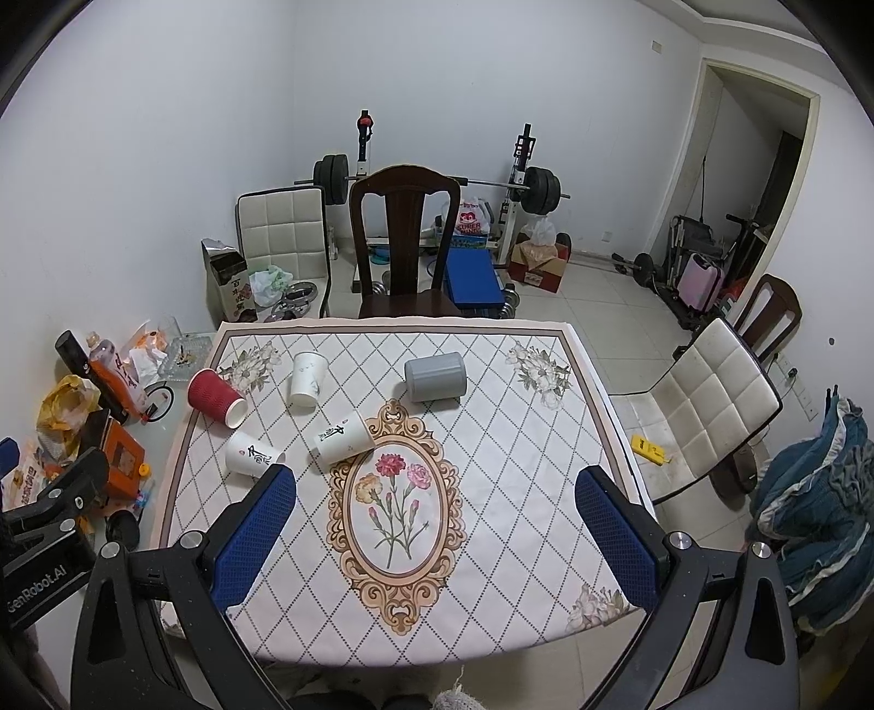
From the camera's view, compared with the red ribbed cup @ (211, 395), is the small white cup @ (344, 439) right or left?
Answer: right
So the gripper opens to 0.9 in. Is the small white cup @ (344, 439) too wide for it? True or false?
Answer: true
